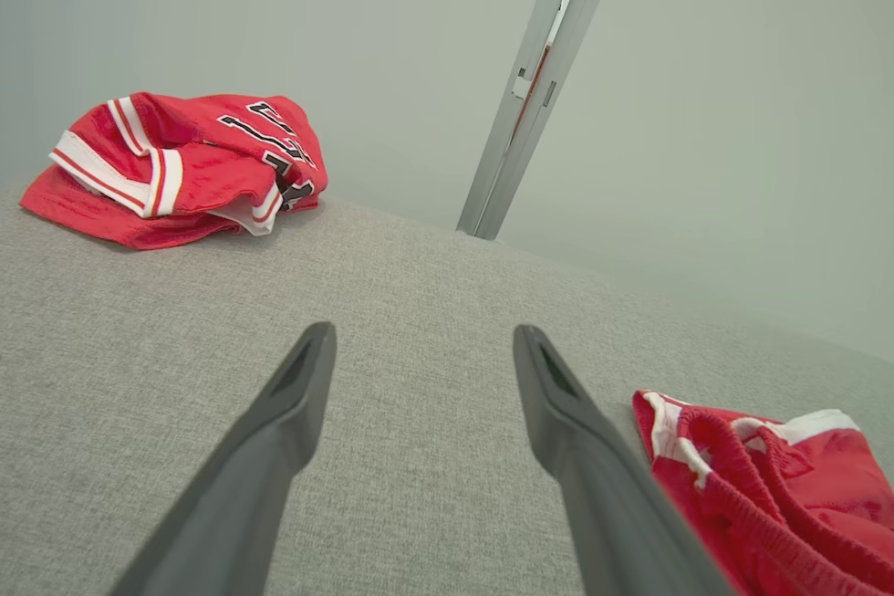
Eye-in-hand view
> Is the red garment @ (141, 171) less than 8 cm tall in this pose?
yes
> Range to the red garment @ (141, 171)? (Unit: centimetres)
30.6 cm
